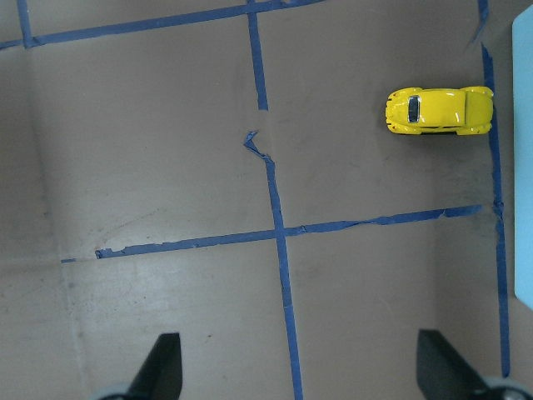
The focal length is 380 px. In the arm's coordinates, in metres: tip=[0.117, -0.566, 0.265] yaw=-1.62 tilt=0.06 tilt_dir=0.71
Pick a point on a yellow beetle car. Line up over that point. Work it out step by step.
Yellow beetle car: at (417, 110)
Where the gripper would land: (289, 240)
Offset right in the image ≈ 0.125 m
Offset up in the image ≈ 0.132 m
Image right, in the arm's axes = (cos(yaw), sin(yaw)) = (cos(-1.62), sin(-1.62)) = (-0.049, -0.999)
Image up, in the arm's axes = (-sin(yaw), cos(yaw)) = (0.999, -0.049)
Move = offset right × image right + offset up × image up = 0.125 × (-0.049, -0.999) + 0.132 × (0.999, -0.049) = (0.126, -0.131) m
Goal = tip + move = (0.117, -0.566) + (0.126, -0.131) = (0.243, -0.697) m
Length of the move = √(0.126² + (-0.131)²) = 0.182 m
Lined up before the move (within 0.02 m)? 0.182 ≥ 0.02, so no
